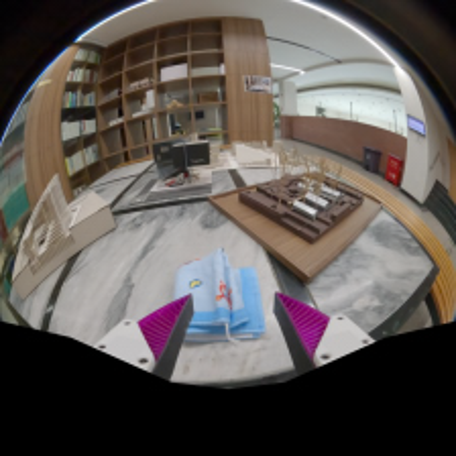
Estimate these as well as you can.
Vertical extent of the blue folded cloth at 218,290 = 2.7 in
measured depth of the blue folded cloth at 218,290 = 9.7 in
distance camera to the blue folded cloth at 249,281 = 11.8 in
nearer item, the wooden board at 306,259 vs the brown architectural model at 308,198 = the wooden board
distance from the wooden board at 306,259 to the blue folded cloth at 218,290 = 8.3 in
